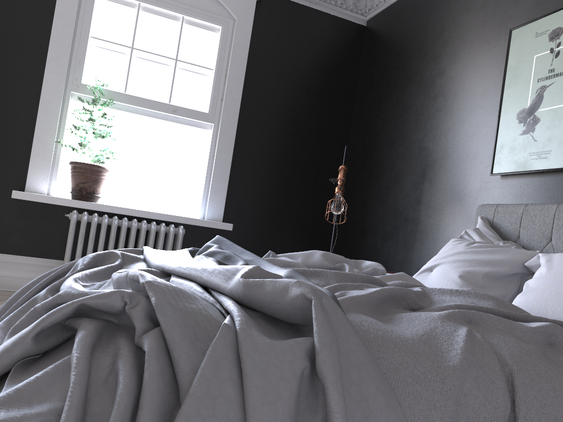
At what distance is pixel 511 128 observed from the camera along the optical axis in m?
3.40

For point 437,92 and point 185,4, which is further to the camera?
point 185,4

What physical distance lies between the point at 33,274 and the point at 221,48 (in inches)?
113

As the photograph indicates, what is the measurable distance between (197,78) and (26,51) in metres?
1.57

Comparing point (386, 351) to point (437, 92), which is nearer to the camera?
point (386, 351)

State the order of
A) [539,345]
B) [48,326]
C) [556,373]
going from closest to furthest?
[48,326], [556,373], [539,345]

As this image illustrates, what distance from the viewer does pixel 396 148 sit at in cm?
477

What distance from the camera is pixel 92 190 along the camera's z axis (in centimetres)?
444

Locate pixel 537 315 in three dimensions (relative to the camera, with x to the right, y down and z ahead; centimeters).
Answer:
(110, 40, 209)

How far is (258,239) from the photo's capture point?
533cm

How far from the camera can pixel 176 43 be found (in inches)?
192

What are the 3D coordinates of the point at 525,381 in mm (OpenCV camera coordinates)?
(642, 423, 1281)

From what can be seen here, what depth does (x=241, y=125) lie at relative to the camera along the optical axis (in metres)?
5.23

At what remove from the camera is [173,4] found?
483 cm

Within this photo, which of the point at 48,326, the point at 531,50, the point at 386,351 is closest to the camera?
the point at 48,326

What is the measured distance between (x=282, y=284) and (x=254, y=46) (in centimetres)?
467

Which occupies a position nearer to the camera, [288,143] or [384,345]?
[384,345]

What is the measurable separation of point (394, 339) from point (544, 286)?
124 cm

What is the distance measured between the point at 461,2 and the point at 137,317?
13.8 feet

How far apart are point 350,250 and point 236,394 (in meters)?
4.50

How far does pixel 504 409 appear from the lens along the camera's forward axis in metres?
1.19

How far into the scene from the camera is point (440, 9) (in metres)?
4.44

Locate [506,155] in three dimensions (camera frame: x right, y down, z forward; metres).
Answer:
(1.57, -0.46, 3.40)
